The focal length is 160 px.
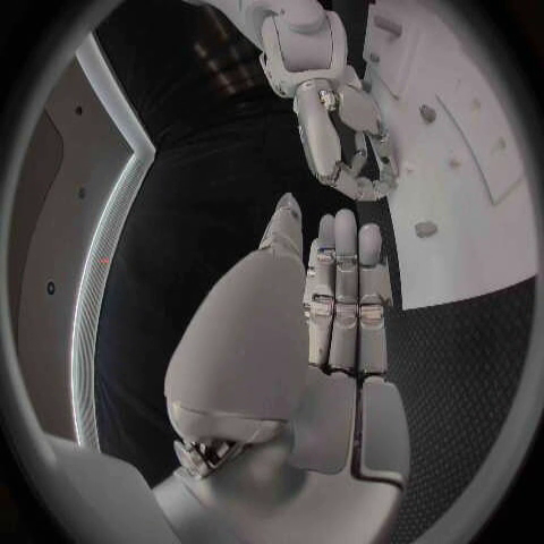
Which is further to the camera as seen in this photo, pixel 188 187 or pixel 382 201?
pixel 188 187

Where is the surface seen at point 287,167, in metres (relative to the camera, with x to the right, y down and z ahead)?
(0.070, -0.492, 0.823)

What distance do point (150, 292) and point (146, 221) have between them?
51.6 cm

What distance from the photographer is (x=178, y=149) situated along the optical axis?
3.680 feet

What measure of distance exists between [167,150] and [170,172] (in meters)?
0.420

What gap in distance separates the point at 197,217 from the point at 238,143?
1.789ft

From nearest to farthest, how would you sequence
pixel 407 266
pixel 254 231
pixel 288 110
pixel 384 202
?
pixel 407 266
pixel 384 202
pixel 254 231
pixel 288 110

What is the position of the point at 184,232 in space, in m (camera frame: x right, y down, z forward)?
(-0.550, -0.187, 0.821)

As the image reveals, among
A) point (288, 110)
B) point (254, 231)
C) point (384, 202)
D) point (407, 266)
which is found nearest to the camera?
point (407, 266)

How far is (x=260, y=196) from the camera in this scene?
0.797m

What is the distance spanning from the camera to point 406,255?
175mm

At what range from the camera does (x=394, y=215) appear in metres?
0.198

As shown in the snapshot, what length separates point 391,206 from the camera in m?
0.204

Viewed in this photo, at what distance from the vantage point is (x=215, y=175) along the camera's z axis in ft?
2.983

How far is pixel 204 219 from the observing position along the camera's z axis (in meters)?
0.823

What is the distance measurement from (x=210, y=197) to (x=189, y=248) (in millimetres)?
285

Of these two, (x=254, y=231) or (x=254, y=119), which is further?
(x=254, y=119)

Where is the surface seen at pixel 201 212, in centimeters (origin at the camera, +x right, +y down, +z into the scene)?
(-44.9, -28.7, 84.1)

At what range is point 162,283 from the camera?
0.740m

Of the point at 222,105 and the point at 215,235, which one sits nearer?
the point at 215,235

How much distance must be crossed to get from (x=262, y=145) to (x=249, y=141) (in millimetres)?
121

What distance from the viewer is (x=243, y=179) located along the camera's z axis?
0.852 m

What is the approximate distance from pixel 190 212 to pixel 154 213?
1.298 feet
